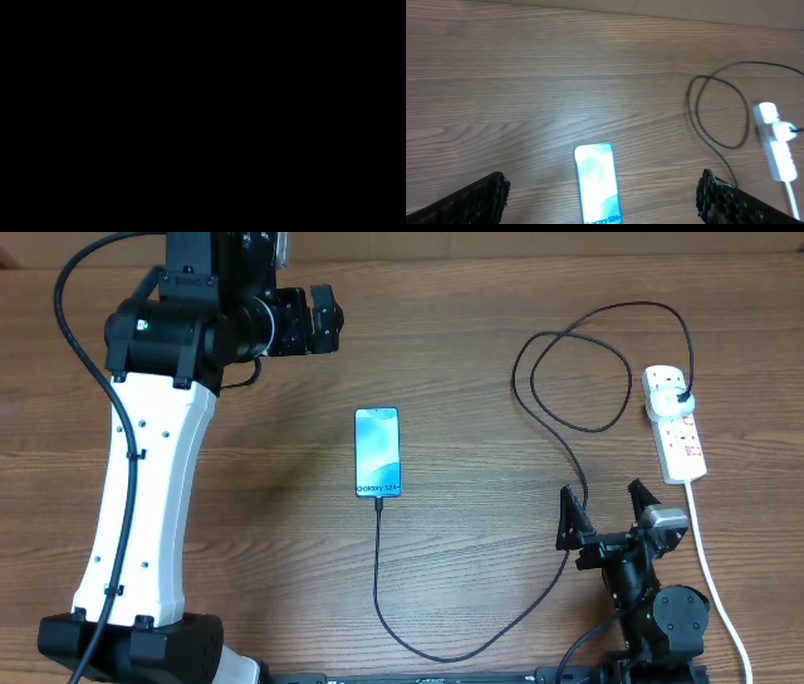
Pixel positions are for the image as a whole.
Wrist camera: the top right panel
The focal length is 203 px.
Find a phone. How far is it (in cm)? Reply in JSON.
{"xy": [597, 183], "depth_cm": 39.4}
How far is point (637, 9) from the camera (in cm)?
50.0
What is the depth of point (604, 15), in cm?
49.0
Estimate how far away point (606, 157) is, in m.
0.41
